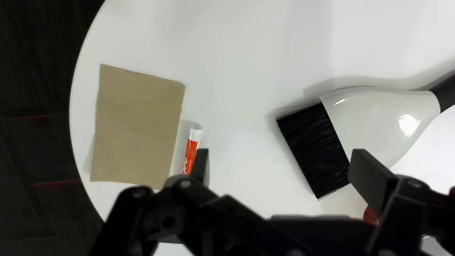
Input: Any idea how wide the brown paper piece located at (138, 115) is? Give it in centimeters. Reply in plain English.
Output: A grasp on the brown paper piece located at (138, 115) requires a jaw opening of about 10.6cm.
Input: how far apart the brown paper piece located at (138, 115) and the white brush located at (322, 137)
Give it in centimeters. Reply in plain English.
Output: The segment joining the brown paper piece located at (138, 115) and the white brush located at (322, 137) has a length of 24.5cm.
